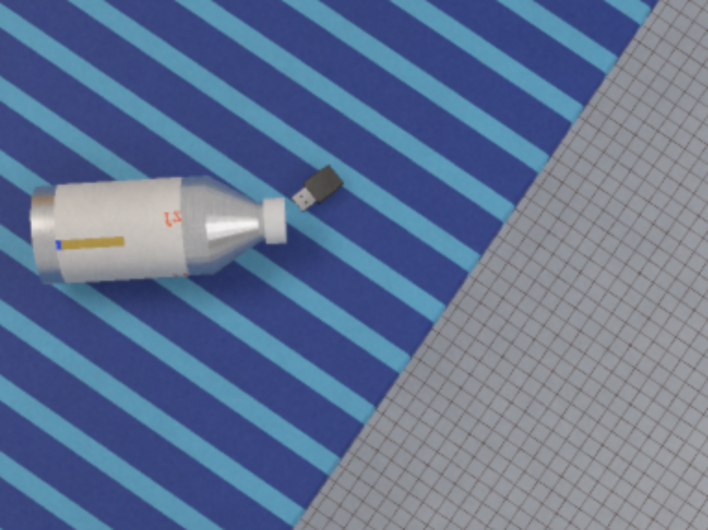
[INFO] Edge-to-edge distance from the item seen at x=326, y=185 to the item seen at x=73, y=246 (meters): 0.017
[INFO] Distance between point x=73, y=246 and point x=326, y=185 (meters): 0.178
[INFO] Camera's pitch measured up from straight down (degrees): 10
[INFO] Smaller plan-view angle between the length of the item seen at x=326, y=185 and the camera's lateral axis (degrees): 39
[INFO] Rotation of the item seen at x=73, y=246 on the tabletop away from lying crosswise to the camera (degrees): 4
